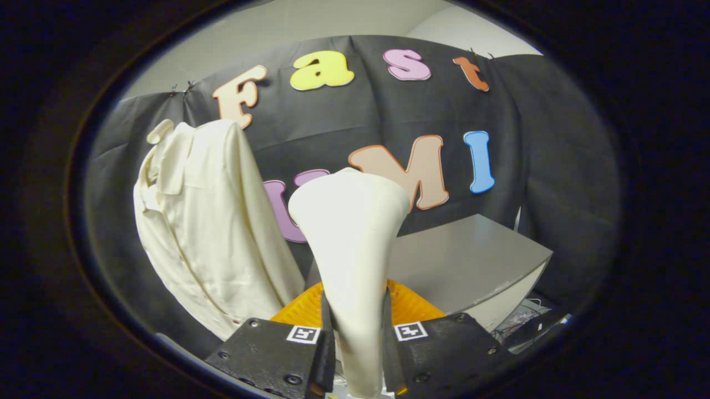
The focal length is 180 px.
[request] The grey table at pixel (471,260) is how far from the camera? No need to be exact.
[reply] 32 centimeters.
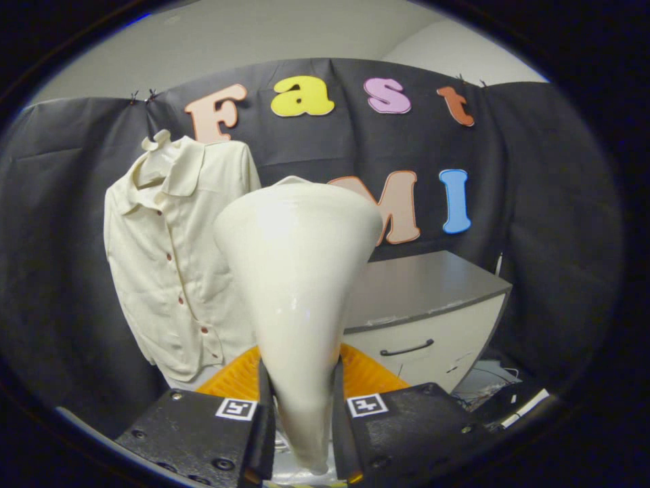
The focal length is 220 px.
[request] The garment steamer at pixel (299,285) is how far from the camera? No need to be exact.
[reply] 10 centimeters.
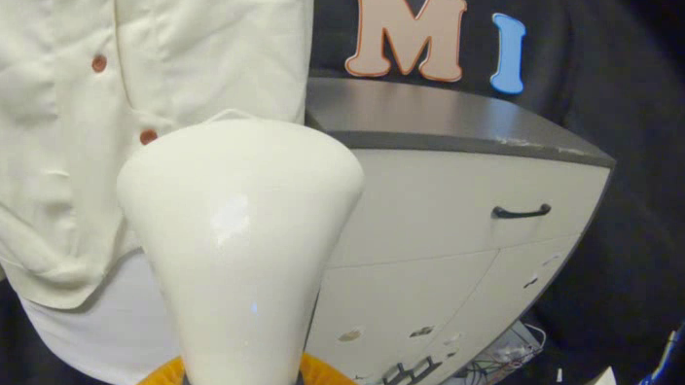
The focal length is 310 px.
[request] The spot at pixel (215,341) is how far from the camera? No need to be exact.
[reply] 8 centimeters.
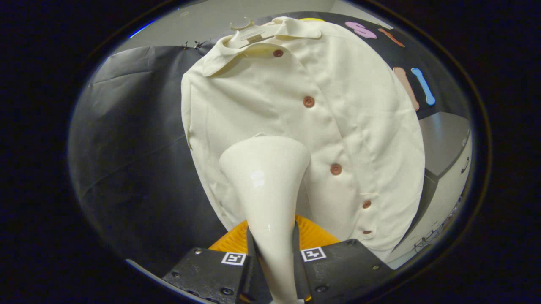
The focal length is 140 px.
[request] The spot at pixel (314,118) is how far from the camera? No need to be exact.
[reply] 14 centimeters.
